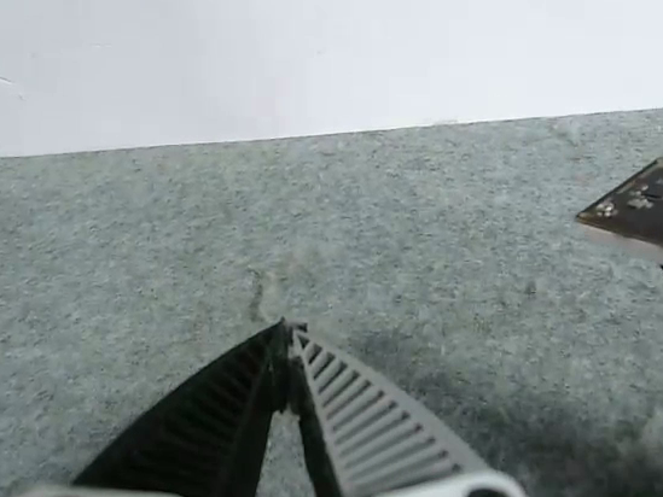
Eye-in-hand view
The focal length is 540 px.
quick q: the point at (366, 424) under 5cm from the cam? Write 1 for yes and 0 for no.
0
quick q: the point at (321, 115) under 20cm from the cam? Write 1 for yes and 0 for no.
0
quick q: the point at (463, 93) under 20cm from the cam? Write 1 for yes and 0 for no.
0
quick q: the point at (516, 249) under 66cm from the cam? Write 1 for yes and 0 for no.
1
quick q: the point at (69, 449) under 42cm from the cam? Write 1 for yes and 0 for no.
1
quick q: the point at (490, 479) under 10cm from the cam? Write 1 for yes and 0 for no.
1
